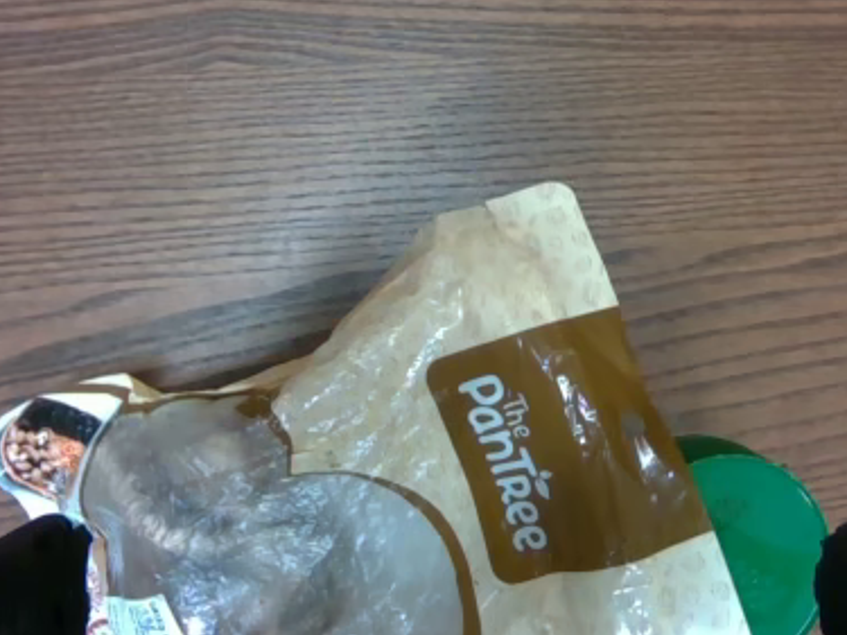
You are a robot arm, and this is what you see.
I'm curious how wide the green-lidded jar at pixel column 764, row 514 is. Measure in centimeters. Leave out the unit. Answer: 3
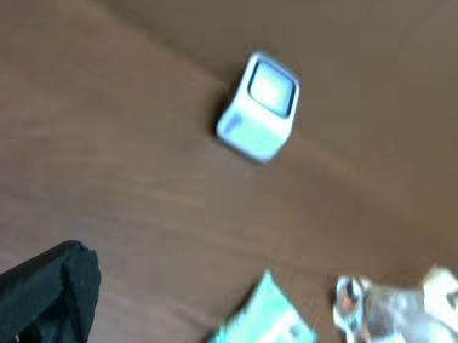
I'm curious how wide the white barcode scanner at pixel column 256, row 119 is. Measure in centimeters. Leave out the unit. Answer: 9
